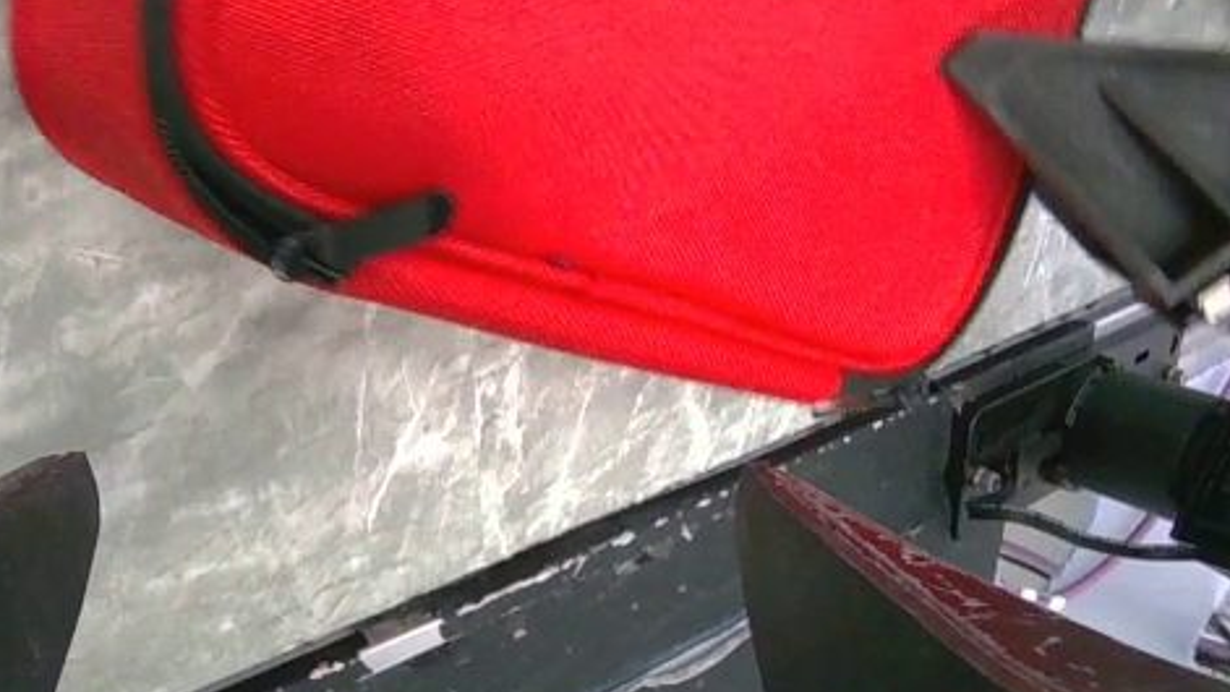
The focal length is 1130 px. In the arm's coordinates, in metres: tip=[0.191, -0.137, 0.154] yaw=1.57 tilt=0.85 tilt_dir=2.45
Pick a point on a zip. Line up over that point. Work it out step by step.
Zip: at (309, 246)
Going straight down, the gripper lands at: (67, 285)
Gap right in the image ≈ 0.010 m
Gap up in the image ≈ 0.023 m
Image right, in the arm's axes = (cos(yaw), sin(yaw)) = (cos(1.57), sin(1.57)) = (0.001, 1.000)
Image up, in the arm's axes = (-sin(yaw), cos(yaw)) = (-1.000, 0.001)
Move = gap right × image right + gap up × image up = 0.010 × (0.001, 1.000) + 0.023 × (-1.000, 0.001) = (-0.023, 0.010) m
Goal = tip + move = (0.191, -0.137) + (-0.023, 0.010) = (0.168, -0.127) m
Length of the move = √((-0.023)² + 0.010²) = 0.025 m
Lined up before the move (within 0.02 m)? 0.025 ≥ 0.02, so no
